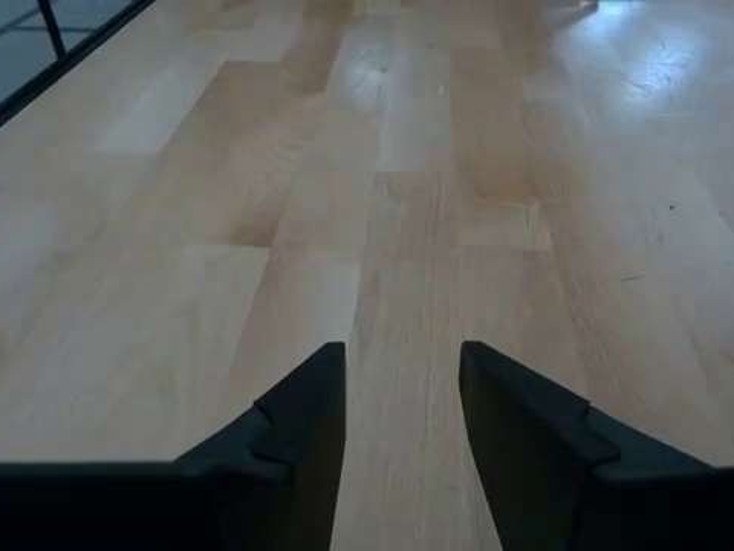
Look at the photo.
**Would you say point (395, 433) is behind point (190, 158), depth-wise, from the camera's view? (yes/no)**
No.

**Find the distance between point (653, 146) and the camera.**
Approximately 29.5 cm.

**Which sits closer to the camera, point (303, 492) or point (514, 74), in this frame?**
It looks like point (303, 492) is nearer.

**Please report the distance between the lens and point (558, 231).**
It's roughly 24.0 cm from the lens.

